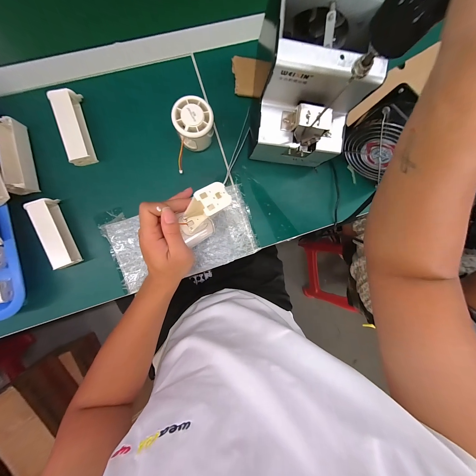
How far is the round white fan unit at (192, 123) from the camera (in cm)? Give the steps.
Endpoints: (192, 95), (192, 151)
Actual size ≈ 8.6 cm
Size in the image = 151 - 95 = 56 px
Focal length ≈ 200 px
Distance = focal length * actual size / size in the image = 200 * 8.6 / 56 = 30.7 cm
